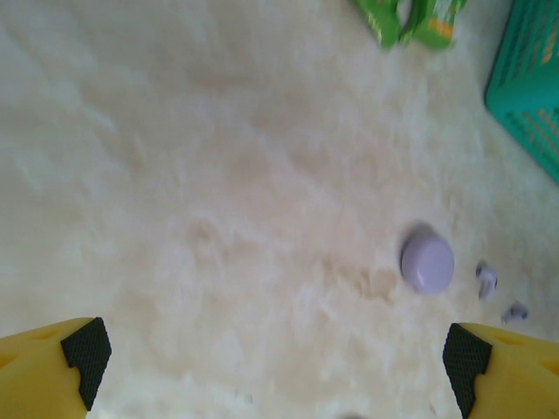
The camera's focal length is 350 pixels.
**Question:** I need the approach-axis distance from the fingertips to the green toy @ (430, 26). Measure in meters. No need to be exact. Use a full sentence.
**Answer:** The forward distance from the fingertips along the approach axis to the green toy @ (430, 26) is 0.25 m.

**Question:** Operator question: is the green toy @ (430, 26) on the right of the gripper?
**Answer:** yep

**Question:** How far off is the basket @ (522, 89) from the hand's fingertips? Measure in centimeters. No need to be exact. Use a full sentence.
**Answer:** The distance separating the basket @ (522, 89) from the fingertips is 33 cm.

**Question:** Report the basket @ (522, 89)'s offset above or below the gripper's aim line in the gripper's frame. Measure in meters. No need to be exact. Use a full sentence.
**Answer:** For the arm to point straight at the basket @ (522, 89), its up/down shift in the end effector's frame is 0.04 m up.

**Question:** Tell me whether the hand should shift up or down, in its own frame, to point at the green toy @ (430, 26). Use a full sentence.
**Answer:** To aim directly at the green toy @ (430, 26), the end effector must shift, in its own frame, up.

